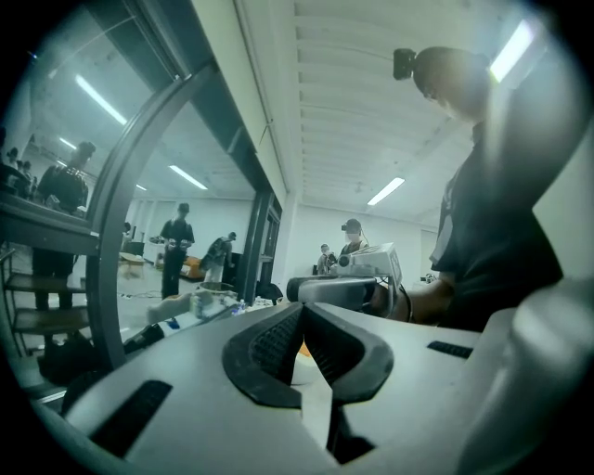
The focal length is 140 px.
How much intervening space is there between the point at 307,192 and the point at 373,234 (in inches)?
88.66

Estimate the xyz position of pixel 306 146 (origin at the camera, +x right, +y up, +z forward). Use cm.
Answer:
(11.8, 149.8, 207.3)

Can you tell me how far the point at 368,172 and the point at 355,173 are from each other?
23.5cm

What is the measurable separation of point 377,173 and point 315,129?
145.1cm

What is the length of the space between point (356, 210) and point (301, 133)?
2.714 m

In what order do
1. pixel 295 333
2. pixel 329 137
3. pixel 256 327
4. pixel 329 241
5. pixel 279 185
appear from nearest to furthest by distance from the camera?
1. pixel 256 327
2. pixel 295 333
3. pixel 329 137
4. pixel 279 185
5. pixel 329 241

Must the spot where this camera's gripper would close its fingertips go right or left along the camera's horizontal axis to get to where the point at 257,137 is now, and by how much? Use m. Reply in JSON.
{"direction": "left", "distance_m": 0.414}

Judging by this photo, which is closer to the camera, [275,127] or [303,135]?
[275,127]

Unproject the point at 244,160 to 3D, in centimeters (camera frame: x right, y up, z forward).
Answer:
(-66.1, 91.3, 150.1)

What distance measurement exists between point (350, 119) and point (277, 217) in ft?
6.743

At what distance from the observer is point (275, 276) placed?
2776mm

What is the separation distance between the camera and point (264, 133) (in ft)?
4.321

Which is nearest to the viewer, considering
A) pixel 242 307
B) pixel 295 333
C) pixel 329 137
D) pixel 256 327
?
pixel 256 327

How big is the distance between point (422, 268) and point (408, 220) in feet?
5.345

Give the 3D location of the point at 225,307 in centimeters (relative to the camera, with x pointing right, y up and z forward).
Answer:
(-85.3, -81.4, 139.5)

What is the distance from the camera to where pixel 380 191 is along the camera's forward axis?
7.679 ft

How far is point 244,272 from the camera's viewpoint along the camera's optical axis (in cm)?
185.6

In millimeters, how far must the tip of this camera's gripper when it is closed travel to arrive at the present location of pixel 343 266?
134

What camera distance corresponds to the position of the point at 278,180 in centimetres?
225.8

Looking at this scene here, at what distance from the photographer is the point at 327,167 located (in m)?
2.522

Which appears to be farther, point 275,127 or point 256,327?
point 275,127

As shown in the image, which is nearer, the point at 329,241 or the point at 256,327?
the point at 256,327

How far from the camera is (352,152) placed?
2.020m

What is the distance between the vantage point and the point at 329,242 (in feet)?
12.440

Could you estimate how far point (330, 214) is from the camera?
3.961 meters

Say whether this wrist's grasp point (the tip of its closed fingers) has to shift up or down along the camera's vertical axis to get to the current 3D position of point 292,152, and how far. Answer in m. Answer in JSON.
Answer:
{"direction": "up", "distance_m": 1.314}

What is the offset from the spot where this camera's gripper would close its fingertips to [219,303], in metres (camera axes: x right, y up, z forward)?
(-0.967, -0.754, 1.343)
